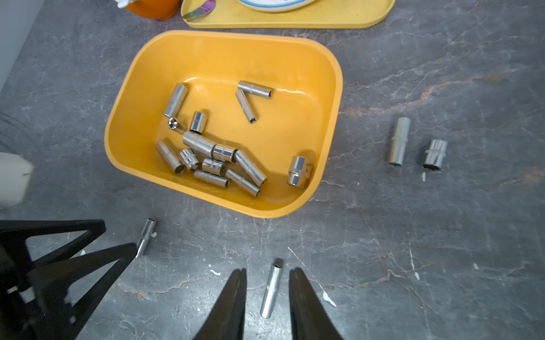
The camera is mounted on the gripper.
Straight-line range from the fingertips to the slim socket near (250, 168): 138 millimetres.
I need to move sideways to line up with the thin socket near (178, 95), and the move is 127 millimetres left.
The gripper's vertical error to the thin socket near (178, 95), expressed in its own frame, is 56 millimetres up.
